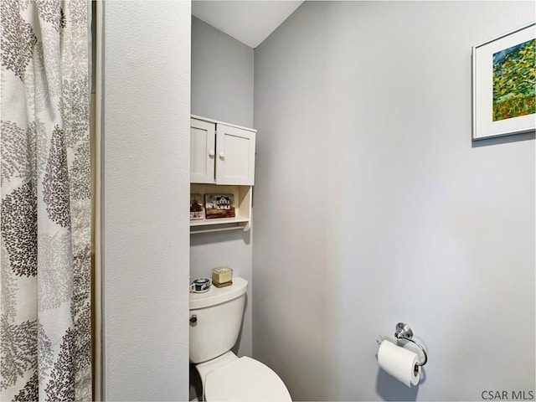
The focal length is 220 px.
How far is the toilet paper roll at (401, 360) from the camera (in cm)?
75.9
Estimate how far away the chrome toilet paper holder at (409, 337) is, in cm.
81.0
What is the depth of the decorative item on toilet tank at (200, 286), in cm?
120.8
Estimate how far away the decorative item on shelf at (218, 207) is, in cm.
138.8
